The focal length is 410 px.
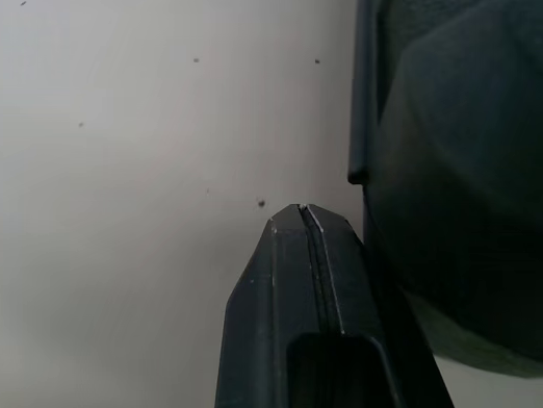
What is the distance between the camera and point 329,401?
0.199 ft

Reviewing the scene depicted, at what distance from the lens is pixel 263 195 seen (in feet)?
0.378

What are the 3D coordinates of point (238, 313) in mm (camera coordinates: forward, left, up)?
(64, 5, -17)

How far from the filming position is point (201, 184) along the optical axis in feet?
0.396

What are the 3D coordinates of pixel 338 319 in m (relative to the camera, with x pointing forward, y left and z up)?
(0.060, -0.010, -0.017)

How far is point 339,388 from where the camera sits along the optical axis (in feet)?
0.200

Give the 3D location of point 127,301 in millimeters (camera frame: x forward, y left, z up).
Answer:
(102, 36, -24)

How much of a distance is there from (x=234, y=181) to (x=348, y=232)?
0.169ft

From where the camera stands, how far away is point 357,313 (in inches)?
2.42

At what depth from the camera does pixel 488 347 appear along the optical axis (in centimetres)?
6.8

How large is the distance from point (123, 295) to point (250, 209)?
39 millimetres

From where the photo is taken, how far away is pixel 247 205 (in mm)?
114

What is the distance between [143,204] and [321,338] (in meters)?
0.077

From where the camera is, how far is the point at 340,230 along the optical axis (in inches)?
3.01

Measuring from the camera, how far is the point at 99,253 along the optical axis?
11.1cm
